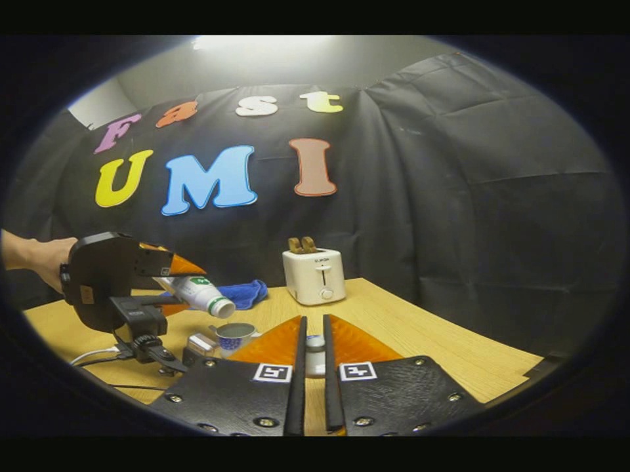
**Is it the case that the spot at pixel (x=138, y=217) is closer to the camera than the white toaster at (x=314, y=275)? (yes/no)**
no

